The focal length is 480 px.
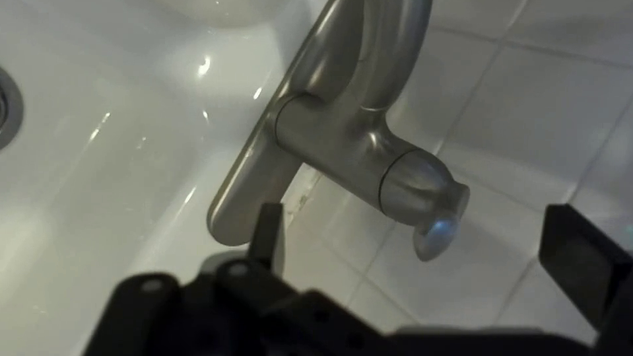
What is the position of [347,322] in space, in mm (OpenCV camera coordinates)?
(6, 27, 90)

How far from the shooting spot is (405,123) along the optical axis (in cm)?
42.8

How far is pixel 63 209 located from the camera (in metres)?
0.541

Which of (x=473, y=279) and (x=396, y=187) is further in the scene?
(x=473, y=279)

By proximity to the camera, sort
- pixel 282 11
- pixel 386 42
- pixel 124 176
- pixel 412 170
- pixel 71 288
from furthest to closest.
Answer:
pixel 124 176 → pixel 71 288 → pixel 282 11 → pixel 412 170 → pixel 386 42

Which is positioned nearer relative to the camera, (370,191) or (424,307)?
(370,191)

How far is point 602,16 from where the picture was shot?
0.335 metres

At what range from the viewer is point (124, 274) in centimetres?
42.0

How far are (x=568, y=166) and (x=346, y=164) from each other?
147mm

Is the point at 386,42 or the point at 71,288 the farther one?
the point at 71,288

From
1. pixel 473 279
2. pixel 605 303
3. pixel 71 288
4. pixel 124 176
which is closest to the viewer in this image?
pixel 605 303

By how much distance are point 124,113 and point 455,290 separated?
1.300 feet

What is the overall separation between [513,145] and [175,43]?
273 mm

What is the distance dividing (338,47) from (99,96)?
0.276 metres

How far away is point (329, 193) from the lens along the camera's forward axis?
0.463 meters

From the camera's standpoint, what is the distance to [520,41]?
1.227 ft

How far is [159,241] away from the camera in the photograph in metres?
0.422

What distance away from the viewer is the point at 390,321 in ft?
1.212

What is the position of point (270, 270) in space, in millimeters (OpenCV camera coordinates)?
(-12, 24, 127)

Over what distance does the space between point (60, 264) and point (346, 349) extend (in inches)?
20.18

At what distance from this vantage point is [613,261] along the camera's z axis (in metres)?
0.124

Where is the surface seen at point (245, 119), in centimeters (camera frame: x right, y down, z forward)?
(-6.2, -5.1, 41.9)

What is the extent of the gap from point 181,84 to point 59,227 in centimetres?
25.6
